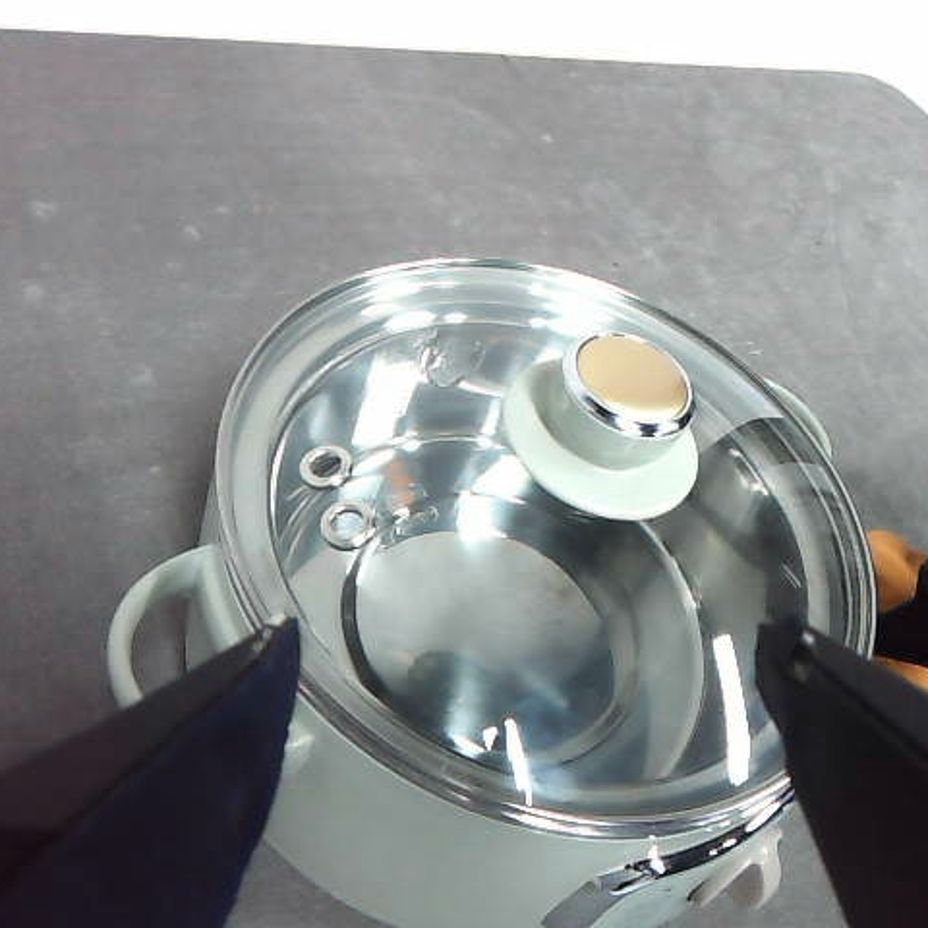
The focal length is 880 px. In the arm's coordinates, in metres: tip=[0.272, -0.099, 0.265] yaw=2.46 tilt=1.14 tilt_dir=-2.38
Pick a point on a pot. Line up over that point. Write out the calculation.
Pot: at (337, 789)
Spot straight below the gripper: below the picture
Error right in the picture ~ -0.017 m
Error up in the picture ~ 0.037 m
Picture right, in the arm's axes = (cos(yaw), sin(yaw)) = (cos(2.46), sin(2.46)) = (-0.777, 0.630)
Picture up, in the arm's axes = (-sin(yaw), cos(yaw)) = (-0.630, -0.777)
Move = error right * picture right + error up * picture up = -0.017 * (-0.777, 0.630) + 0.037 * (-0.630, -0.777) = (-0.010, -0.039) m
Target = tip + move = (0.272, -0.099) + (-0.010, -0.039) = (0.262, -0.138) m
Distance to move = sqrt((-0.010)**2 + (-0.039)**2) = 0.040 m
Lined up to begin with (within 0.02 m)? 0.040 >= 0.02, so no
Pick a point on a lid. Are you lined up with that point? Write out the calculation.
Lid: at (480, 561)
Spot straight below the gripper: below the picture
Error right in the picture ~ 0.030 m
Error up in the picture ~ 0.162 m
Picture right, in the arm's axes = (cos(yaw), sin(yaw)) = (cos(2.46), sin(2.46)) = (-0.777, 0.630)
Picture up, in the arm's axes = (-sin(yaw), cos(yaw)) = (-0.630, -0.777)
Move = error right * picture right + error up * picture up = 0.030 * (-0.777, 0.630) + 0.162 * (-0.630, -0.777) = (-0.125, -0.107) m
Target = tip + move = (0.272, -0.099) + (-0.125, -0.107) = (0.147, -0.206) m
Distance to move = sqrt((-0.125)**2 + (-0.107)**2) = 0.165 m
Lined up (within 0.02 m)? 0.165 >= 0.02, so no
